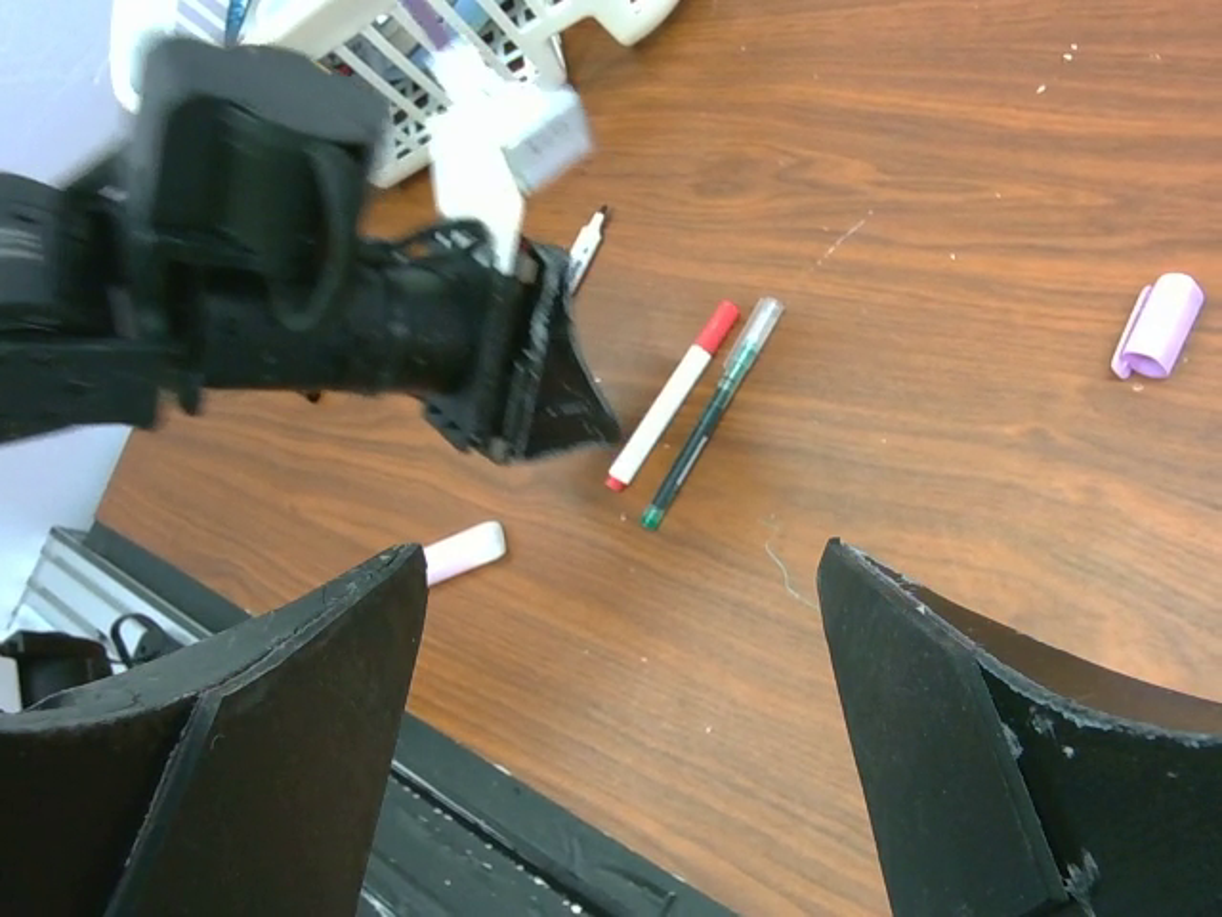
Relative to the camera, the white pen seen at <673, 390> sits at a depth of 42 centimeters.
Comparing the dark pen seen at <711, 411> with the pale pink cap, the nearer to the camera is the pale pink cap.
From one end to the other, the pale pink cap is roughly 4 centimeters.
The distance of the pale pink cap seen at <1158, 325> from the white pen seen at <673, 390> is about 23 centimeters.
